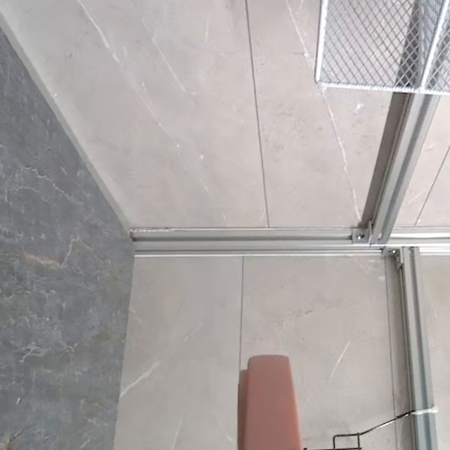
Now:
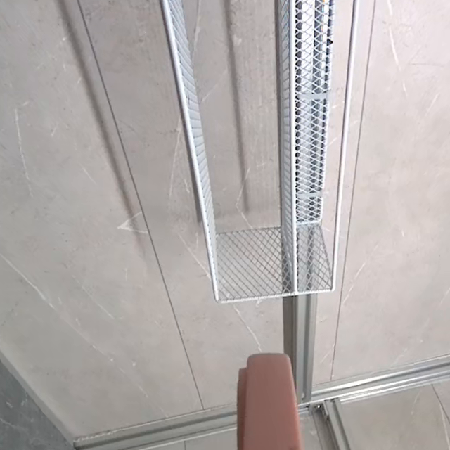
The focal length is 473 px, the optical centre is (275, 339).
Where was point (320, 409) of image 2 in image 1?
[395, 255]
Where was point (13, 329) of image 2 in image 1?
[70, 80]
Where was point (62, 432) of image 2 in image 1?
[119, 217]
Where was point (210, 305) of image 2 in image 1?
[301, 97]
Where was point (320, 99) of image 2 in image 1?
out of view
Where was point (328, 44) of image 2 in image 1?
out of view
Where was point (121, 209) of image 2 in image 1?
out of view
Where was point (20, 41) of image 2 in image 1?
out of view
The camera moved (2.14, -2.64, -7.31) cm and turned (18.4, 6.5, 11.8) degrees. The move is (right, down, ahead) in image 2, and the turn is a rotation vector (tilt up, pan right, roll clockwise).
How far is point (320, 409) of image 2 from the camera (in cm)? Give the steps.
Match in image 1: (395, 255)
Lens distortion: small, but non-square pixels can throw off triangulation
Estimated depth ~ 92.4 cm
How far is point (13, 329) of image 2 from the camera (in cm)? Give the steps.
Match in image 1: (70, 80)
Lens distortion: small, but non-square pixels can throw off triangulation
Estimated depth ~ 62.4 cm
